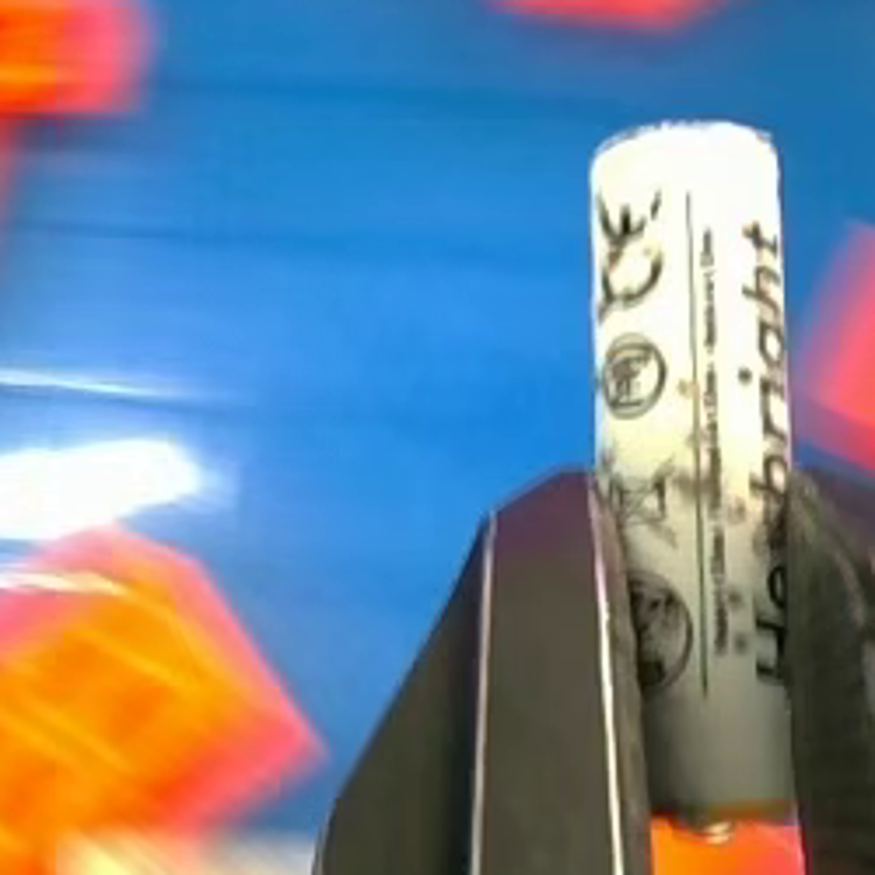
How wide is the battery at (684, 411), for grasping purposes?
Looks like 13mm.
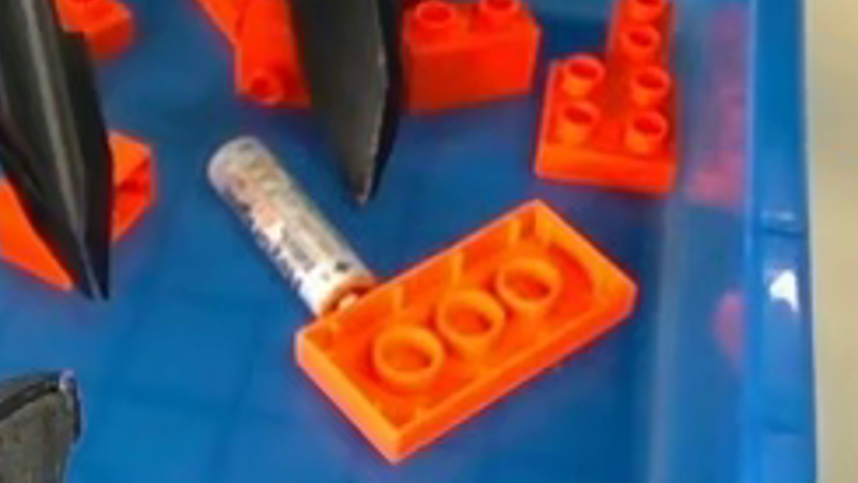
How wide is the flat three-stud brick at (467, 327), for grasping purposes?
Looks like 30mm.
